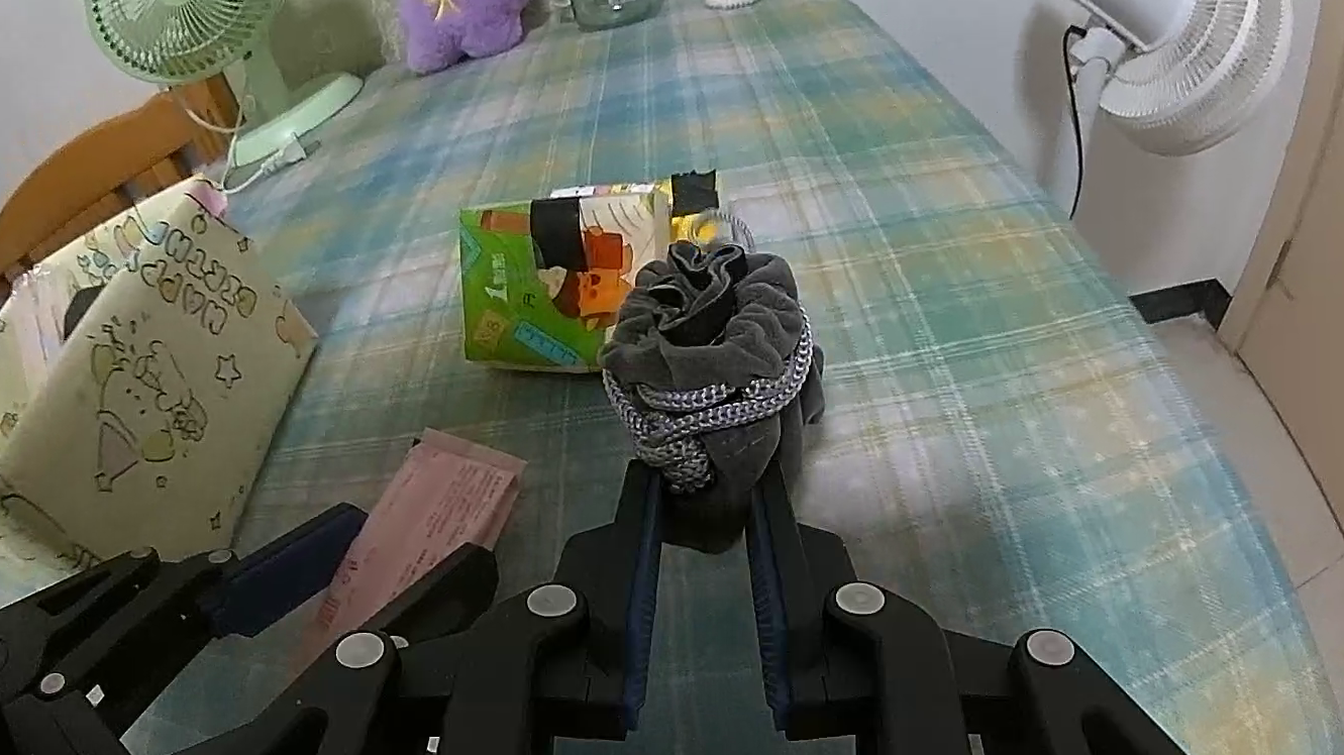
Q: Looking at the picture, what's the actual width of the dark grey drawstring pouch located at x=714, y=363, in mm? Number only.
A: 39
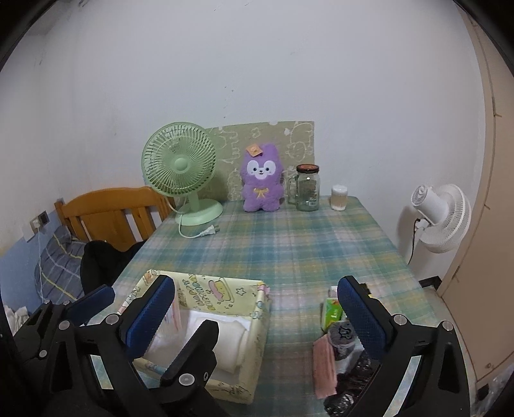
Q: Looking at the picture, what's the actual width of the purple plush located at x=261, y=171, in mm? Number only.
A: 124
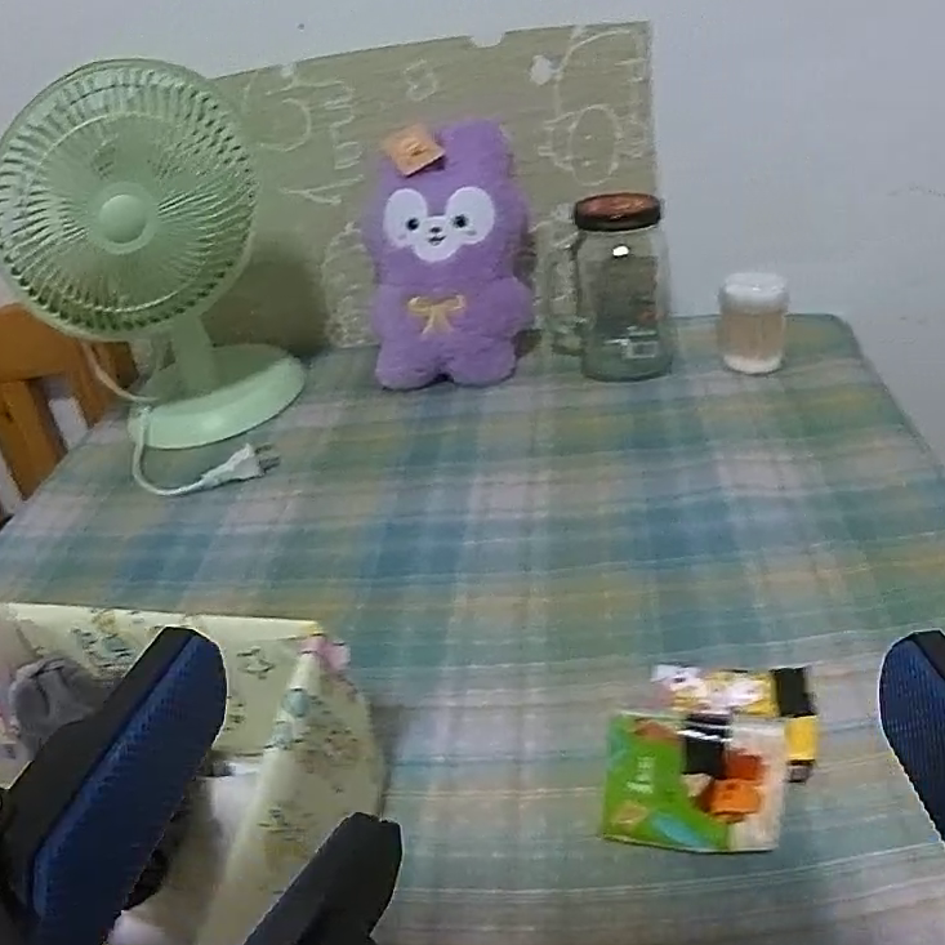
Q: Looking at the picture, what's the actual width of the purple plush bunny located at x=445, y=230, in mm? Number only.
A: 124
